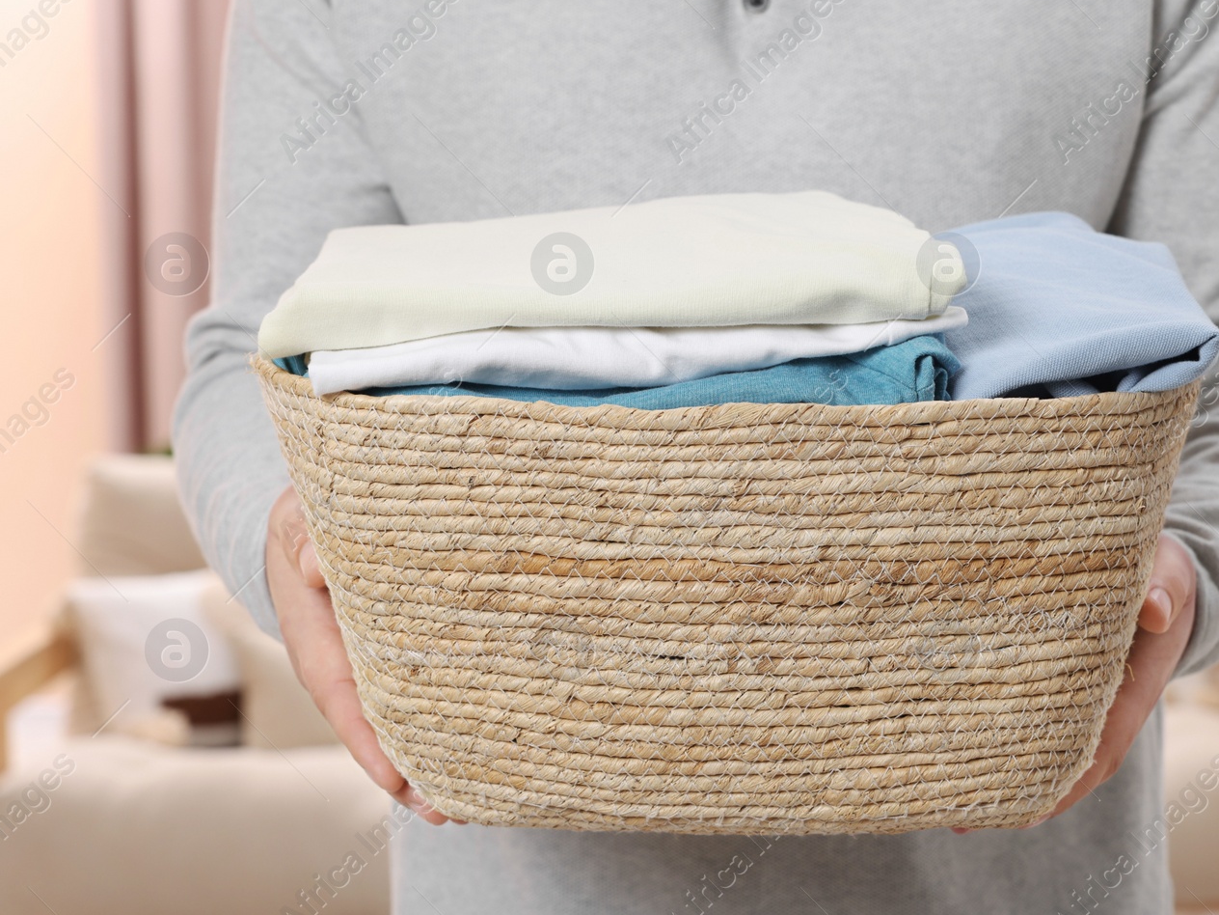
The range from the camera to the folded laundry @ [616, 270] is 824 mm.
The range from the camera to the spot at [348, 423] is 821 mm.
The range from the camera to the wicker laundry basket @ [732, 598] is 827 mm.
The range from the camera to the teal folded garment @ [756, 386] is 816 mm.
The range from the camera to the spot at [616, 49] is 1117 mm.
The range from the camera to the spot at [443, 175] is 1136 mm.
